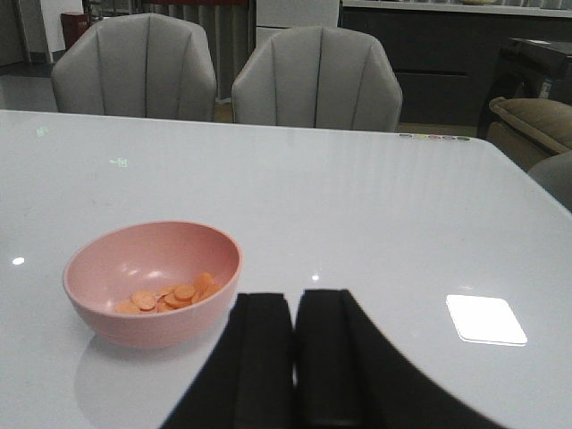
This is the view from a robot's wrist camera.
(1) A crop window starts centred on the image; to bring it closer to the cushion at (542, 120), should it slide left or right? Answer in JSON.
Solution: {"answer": "right"}
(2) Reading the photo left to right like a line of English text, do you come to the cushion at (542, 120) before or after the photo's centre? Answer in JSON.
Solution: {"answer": "after"}
